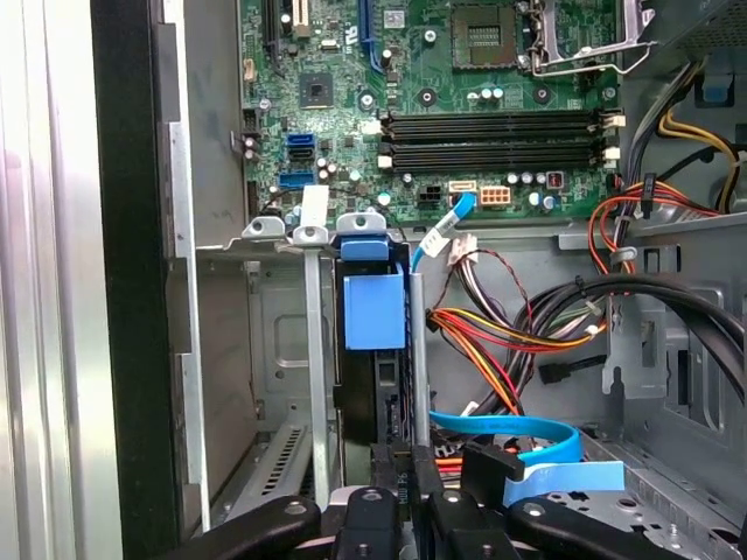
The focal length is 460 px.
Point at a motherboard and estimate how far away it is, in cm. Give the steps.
Position in the image: (409, 105)
Edge pixels: (244, 113), (615, 113)
Size in the image = 615 - 244 = 371 px
True size ≈ 23.5 cm
Distance = focal length * true size / size in the image = 460 * 23.5 / 371 = 29.1 cm
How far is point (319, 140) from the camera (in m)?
0.30
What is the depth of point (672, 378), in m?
0.26
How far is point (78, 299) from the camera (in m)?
0.32
